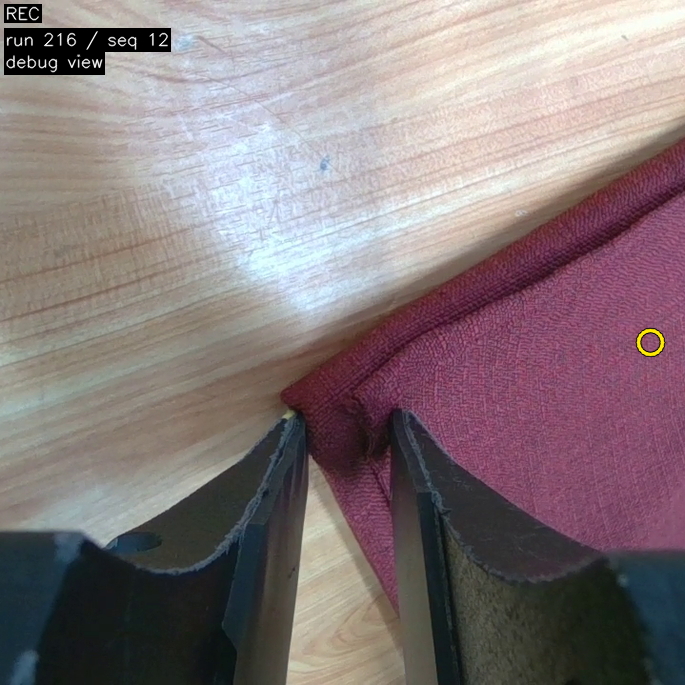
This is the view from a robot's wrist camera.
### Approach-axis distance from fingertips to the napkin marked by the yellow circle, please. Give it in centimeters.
4.9 cm

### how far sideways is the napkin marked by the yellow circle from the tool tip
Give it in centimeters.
Right by 9.7 cm

